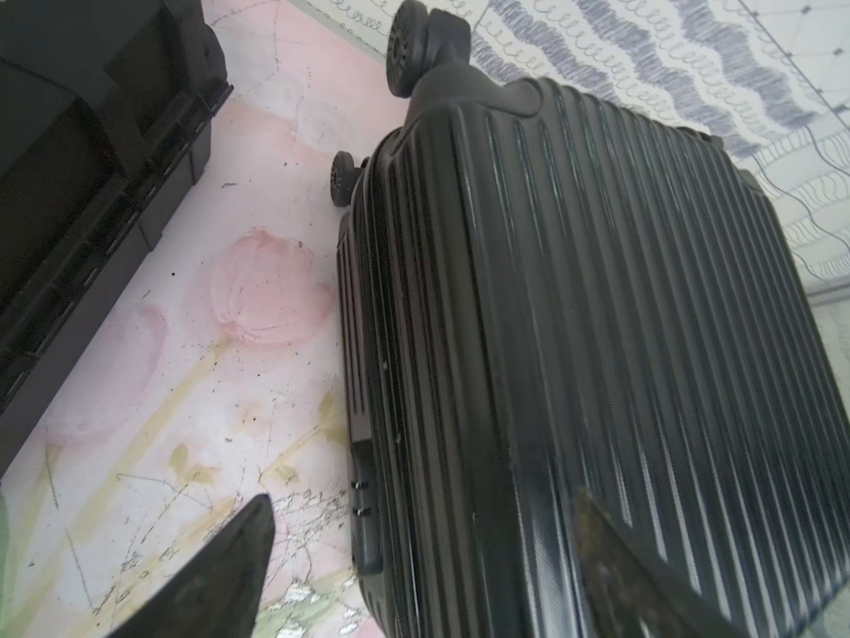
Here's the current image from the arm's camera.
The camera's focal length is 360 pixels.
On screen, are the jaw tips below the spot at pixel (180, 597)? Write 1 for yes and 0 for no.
0
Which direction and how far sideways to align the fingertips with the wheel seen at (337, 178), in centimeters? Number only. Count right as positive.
-9.2
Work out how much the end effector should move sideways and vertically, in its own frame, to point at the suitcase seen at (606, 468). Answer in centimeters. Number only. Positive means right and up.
[7.6, -3.6]
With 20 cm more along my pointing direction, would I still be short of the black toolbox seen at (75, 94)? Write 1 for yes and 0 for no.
0
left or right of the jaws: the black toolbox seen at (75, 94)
left
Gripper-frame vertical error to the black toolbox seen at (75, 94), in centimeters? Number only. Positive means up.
9.7
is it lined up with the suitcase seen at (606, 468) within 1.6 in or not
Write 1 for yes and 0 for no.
0
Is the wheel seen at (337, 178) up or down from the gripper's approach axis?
up
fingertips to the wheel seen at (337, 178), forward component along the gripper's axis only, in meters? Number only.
0.325
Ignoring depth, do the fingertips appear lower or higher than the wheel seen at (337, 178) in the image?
lower
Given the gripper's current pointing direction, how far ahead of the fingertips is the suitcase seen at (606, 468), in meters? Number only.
0.045
